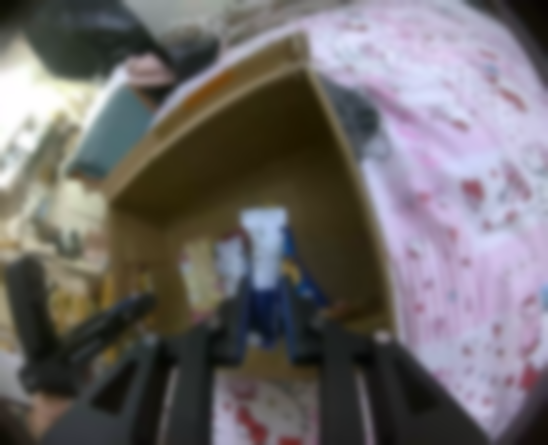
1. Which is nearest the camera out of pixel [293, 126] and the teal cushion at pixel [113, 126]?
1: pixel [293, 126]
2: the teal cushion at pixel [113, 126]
1
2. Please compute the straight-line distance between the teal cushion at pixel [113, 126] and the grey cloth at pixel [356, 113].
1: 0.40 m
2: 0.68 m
2
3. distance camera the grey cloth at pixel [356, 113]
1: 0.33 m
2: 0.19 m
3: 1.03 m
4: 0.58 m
2
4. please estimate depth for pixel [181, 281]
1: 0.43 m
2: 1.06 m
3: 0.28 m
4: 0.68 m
3
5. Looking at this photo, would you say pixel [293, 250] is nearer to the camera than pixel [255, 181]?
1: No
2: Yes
2
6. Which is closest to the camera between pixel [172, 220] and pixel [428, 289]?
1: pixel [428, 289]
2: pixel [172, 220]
1
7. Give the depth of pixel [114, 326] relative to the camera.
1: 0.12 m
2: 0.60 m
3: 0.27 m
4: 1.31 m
1
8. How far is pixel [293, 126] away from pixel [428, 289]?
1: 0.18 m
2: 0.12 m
1
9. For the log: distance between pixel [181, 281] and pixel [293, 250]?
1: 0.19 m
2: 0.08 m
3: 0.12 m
1
